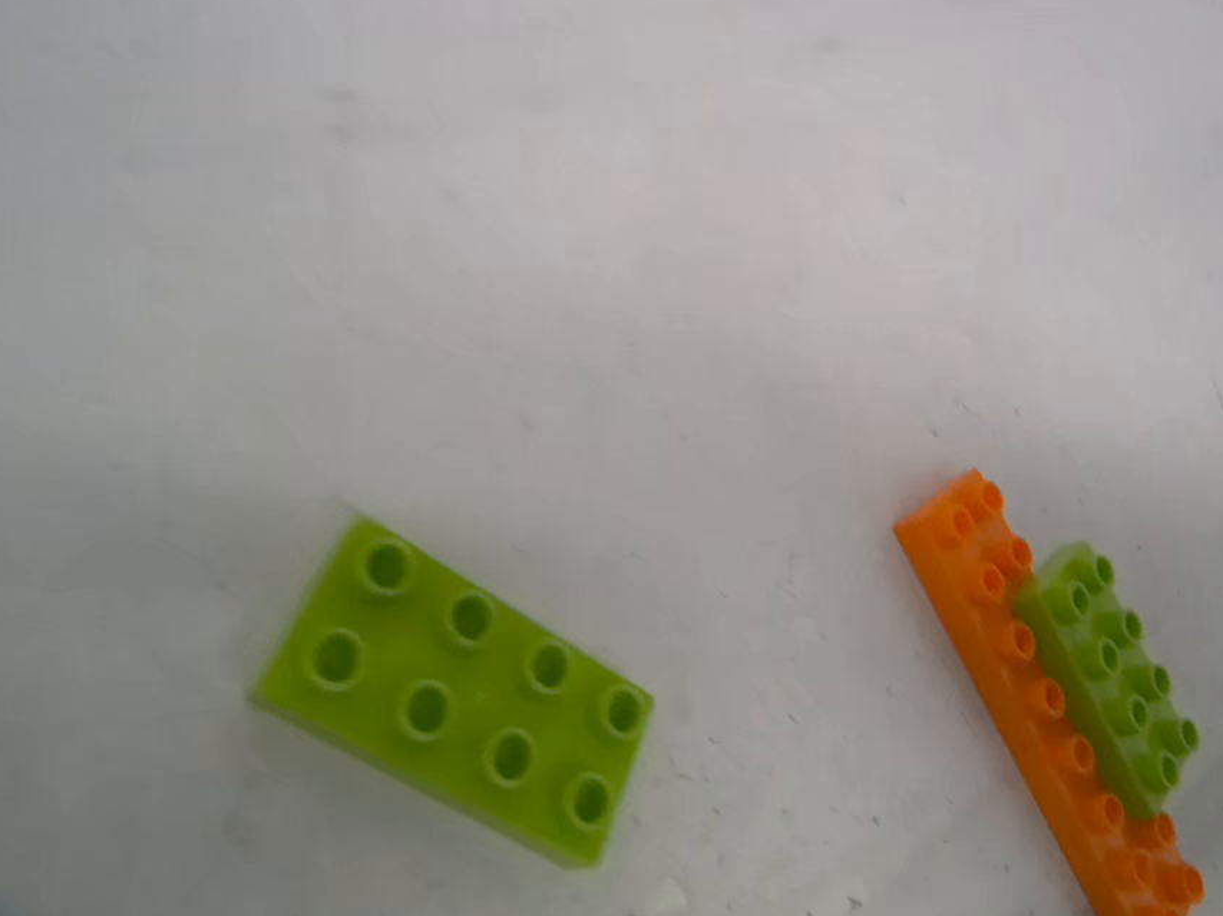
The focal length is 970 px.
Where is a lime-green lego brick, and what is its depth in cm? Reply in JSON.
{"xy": [413, 671], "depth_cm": 15.6}
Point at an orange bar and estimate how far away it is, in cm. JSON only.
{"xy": [958, 539], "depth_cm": 24.4}
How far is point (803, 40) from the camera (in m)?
0.289
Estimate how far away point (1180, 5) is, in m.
0.499
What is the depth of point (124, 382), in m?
0.152
